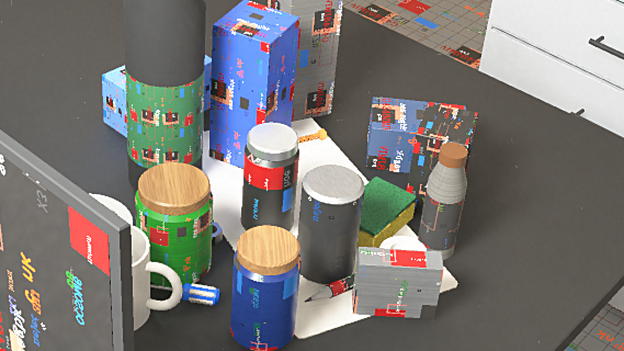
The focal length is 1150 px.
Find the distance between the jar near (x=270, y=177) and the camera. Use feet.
4.1
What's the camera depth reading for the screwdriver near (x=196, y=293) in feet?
4.0
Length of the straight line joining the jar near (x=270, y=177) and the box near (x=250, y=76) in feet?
0.5
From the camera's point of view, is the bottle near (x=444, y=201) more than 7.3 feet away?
No
